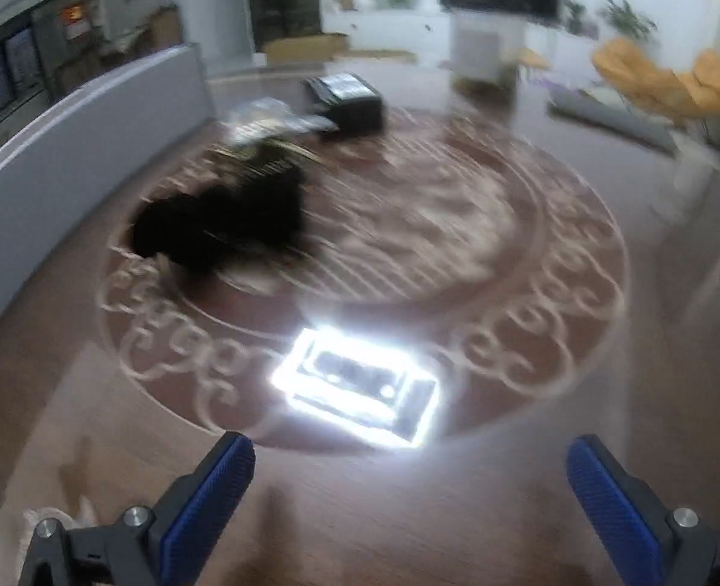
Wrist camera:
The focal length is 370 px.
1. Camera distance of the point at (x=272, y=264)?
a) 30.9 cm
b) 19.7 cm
b
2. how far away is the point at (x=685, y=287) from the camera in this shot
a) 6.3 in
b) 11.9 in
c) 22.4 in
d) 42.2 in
a
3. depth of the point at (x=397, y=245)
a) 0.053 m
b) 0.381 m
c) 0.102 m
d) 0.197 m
d
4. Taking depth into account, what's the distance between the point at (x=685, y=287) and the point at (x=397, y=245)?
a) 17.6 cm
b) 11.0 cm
a
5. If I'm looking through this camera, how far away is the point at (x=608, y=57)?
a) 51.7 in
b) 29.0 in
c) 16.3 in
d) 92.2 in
a
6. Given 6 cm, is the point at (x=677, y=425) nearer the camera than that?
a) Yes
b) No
b
